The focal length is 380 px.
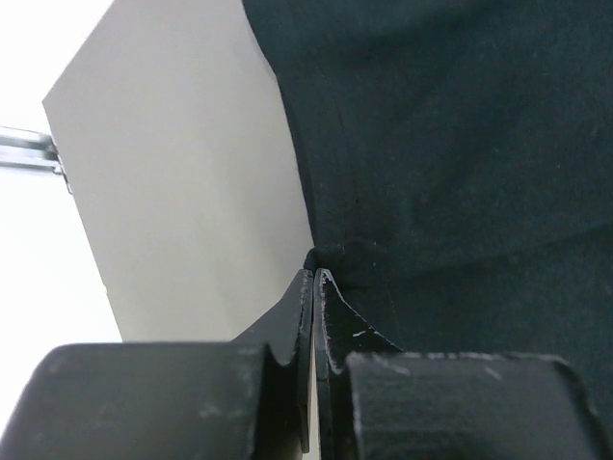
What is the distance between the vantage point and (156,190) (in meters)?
0.248

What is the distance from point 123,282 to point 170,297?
0.048 meters

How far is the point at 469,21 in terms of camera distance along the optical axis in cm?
15.1

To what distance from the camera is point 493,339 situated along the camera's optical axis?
0.151 metres

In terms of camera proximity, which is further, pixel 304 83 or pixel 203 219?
pixel 203 219

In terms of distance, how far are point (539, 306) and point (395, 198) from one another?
0.232 feet

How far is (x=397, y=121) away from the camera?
0.167 metres

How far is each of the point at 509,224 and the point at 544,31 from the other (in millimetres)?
74

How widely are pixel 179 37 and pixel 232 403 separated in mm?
252

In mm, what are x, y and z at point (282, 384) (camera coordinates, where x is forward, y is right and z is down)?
(45, -3, 18)

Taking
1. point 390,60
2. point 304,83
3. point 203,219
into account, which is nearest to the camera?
point 390,60

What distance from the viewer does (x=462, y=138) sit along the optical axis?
15.4cm

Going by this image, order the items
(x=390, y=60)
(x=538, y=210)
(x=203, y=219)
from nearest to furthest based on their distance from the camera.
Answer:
(x=538, y=210) → (x=390, y=60) → (x=203, y=219)

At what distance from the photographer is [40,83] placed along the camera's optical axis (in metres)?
0.299

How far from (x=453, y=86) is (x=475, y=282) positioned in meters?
0.082

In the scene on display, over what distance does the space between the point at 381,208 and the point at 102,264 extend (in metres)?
0.219

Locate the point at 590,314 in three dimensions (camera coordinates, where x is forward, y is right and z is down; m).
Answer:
(0.135, 0.104, 0.031)

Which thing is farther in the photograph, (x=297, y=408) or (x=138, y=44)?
(x=138, y=44)

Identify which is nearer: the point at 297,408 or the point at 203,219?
the point at 297,408

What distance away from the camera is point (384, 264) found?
170 mm

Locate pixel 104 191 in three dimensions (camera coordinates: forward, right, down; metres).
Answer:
(0.277, -0.148, -0.028)

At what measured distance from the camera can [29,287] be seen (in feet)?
1.015

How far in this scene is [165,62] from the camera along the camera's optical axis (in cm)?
24.0
